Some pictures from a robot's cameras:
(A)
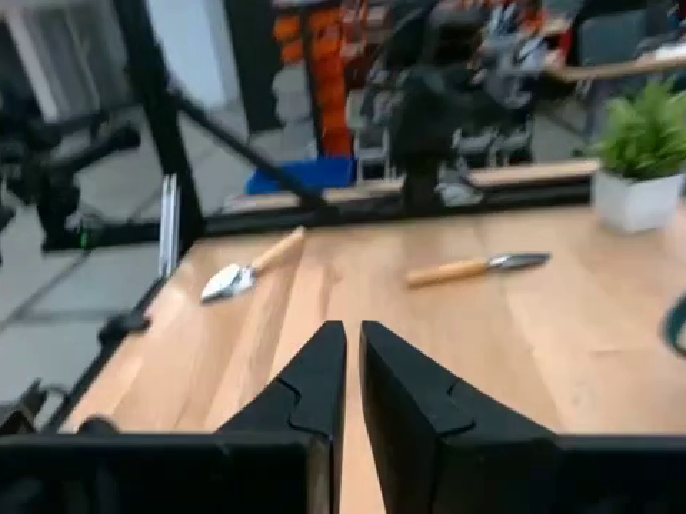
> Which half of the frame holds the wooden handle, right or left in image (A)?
right
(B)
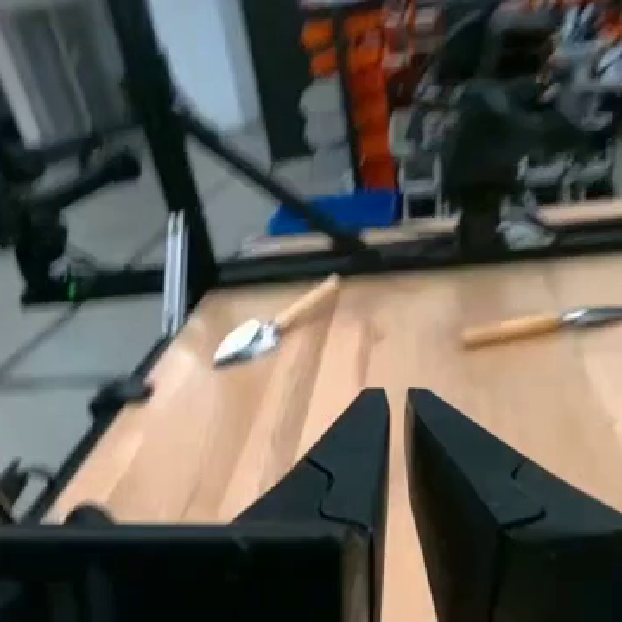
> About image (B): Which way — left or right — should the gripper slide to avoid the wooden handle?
left
